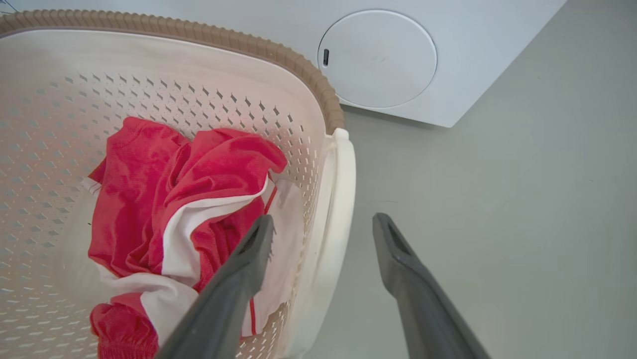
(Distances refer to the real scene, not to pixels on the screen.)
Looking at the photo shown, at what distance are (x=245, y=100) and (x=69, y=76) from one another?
0.516 feet

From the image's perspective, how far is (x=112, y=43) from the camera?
0.555 ft

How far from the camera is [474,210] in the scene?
0.28 metres

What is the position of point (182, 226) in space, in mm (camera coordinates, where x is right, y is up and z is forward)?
(-85, -17, 151)

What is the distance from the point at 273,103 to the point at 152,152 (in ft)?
0.39

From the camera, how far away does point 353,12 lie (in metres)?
0.21

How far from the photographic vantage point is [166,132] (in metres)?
0.21

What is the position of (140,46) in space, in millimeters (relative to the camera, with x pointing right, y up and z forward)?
(-127, 108, 169)

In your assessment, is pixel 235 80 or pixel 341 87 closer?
pixel 235 80

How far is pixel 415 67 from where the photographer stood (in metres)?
0.25

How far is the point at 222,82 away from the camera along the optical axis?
0.581 feet

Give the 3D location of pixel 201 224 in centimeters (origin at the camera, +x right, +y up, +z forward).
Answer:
(-7.5, -1.7, 15.6)

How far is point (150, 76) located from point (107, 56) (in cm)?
3.3

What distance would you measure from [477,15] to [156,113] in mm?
279

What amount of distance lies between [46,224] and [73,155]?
0.230 feet

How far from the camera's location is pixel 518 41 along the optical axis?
19.4 centimetres

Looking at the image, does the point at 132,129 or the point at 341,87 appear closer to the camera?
the point at 132,129

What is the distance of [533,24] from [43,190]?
44.6cm

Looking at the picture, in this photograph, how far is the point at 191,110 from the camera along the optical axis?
0.20m

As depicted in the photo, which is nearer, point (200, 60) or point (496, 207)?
point (200, 60)

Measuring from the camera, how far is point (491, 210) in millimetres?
277
